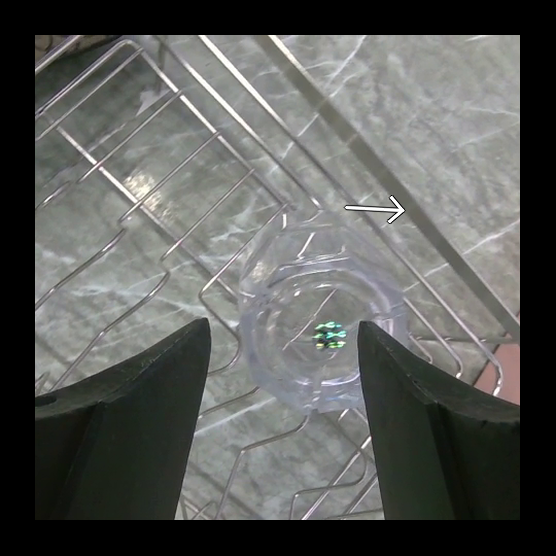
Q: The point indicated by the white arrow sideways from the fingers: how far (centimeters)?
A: 8.3 to the right
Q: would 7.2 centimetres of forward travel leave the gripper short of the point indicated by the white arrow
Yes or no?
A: yes
